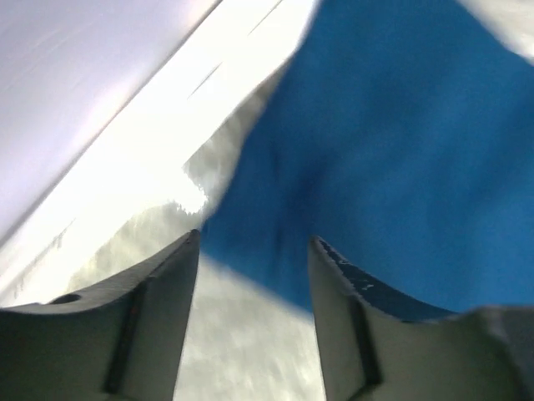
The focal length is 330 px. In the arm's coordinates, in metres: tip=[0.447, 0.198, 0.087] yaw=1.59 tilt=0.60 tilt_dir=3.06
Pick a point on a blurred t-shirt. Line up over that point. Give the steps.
Blurred t-shirt: pixel (400, 142)
Where the gripper would land: (250, 201)
Error right in the picture: about 0.094 m
Error up in the picture: about 0.039 m
Picture right, in the arm's axes = (cos(yaw), sin(yaw)) = (cos(1.59), sin(1.59)) = (-0.019, 1.000)
Picture up, in the arm's axes = (-sin(yaw), cos(yaw)) = (-1.000, -0.019)
Move = error right * picture right + error up * picture up = 0.094 * (-0.019, 1.000) + 0.039 * (-1.000, -0.019) = (-0.041, 0.093) m
Target = tip + move = (0.447, 0.198) + (-0.041, 0.093) = (0.406, 0.291) m
Distance to move = sqrt((-0.041)^2 + 0.093^2) = 0.102 m
Lined up already (within 0.02 m)? 0.102 >= 0.02, so no
